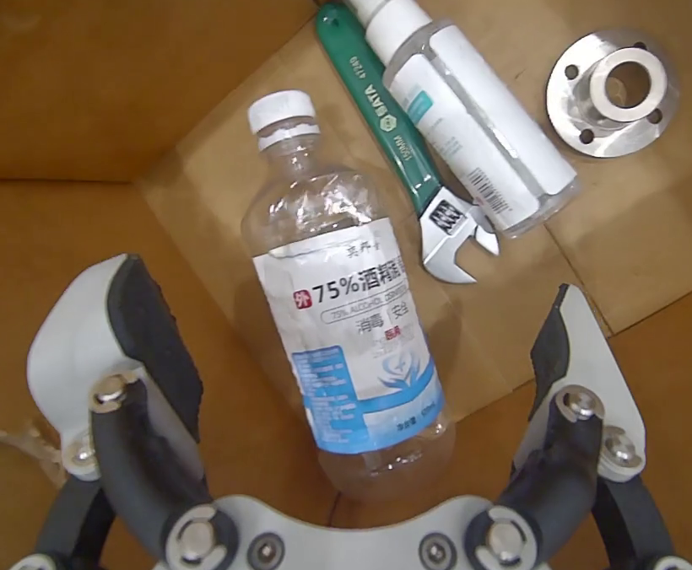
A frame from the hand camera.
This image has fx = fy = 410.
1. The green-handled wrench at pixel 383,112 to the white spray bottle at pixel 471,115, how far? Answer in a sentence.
distance from the green-handled wrench at pixel 383,112 to the white spray bottle at pixel 471,115 is roughly 4.9 centimeters
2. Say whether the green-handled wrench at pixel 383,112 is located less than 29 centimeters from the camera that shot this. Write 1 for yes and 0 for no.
1
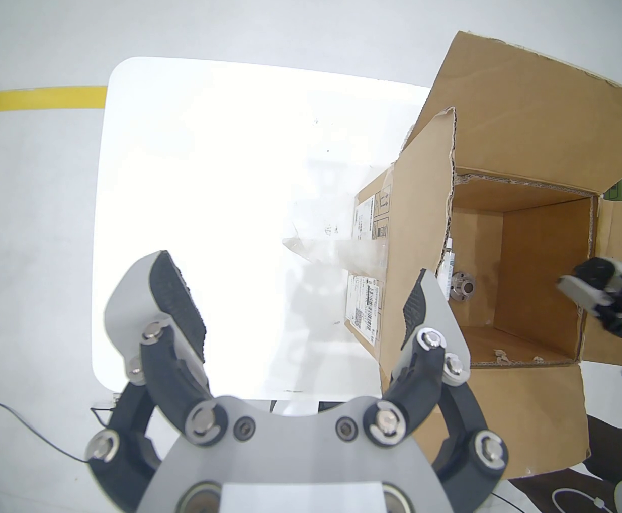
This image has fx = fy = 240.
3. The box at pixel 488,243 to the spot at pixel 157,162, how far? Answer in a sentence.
distance from the box at pixel 488,243 to the spot at pixel 157,162 is roughly 61.5 centimeters
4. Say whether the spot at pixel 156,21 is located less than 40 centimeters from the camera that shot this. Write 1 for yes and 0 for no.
0
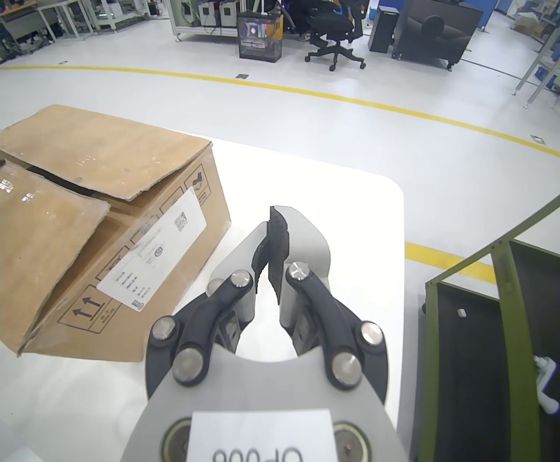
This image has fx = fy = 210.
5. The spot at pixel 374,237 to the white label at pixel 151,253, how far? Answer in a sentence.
distance from the spot at pixel 374,237 to the white label at pixel 151,253 is roughly 32.7 centimeters
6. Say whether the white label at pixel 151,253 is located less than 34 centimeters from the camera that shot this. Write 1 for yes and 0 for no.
1
